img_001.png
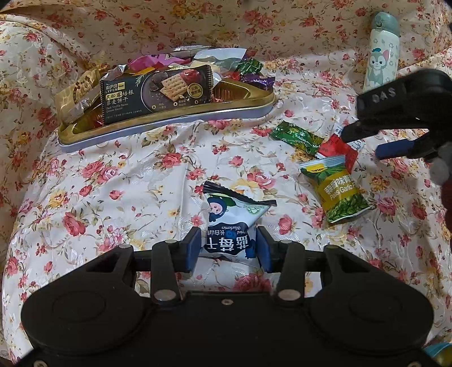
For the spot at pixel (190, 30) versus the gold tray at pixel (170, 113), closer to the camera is the gold tray at pixel (170, 113).
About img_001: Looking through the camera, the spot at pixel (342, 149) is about 20.4 centimeters away.
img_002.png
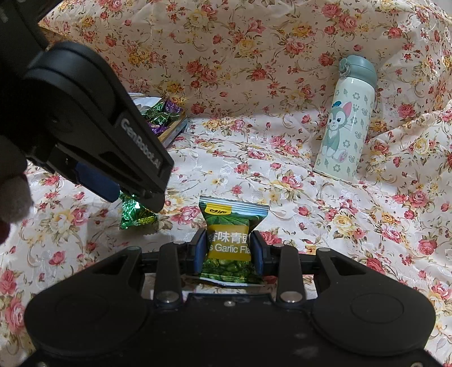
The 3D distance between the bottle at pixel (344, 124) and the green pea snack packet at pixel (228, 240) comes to 23.3 centimeters.
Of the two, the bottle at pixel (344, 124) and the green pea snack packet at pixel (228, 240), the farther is the bottle.
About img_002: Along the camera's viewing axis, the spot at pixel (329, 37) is 23.1 centimeters out.
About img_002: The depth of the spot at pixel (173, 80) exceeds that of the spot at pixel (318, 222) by 14.4 centimeters.
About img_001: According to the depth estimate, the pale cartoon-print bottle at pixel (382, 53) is 25.0 centimeters from the camera.
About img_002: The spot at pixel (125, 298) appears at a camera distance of 5.0 centimeters.
